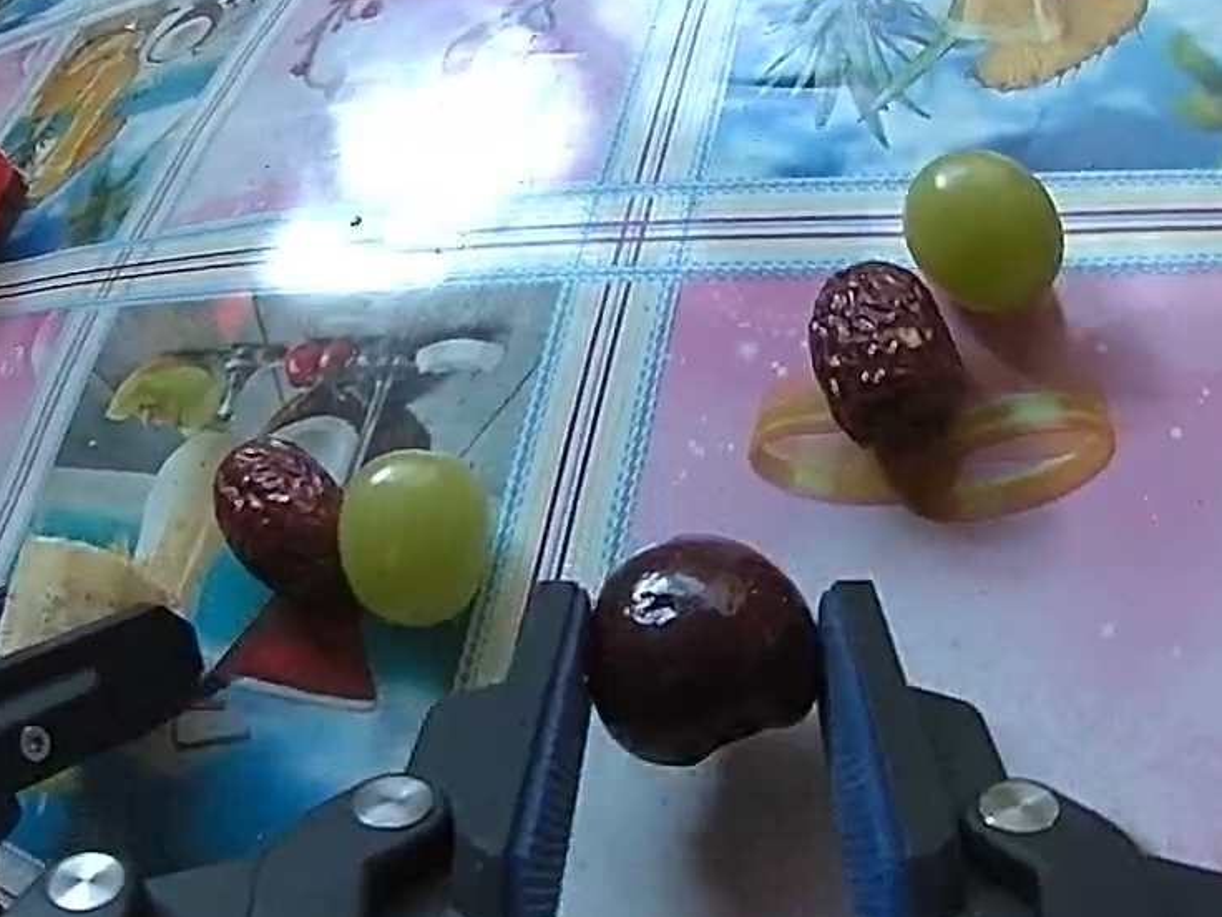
Q: Is the breadth of the green grape at (980,228) smaller than 10 mm? Yes or no?
A: No
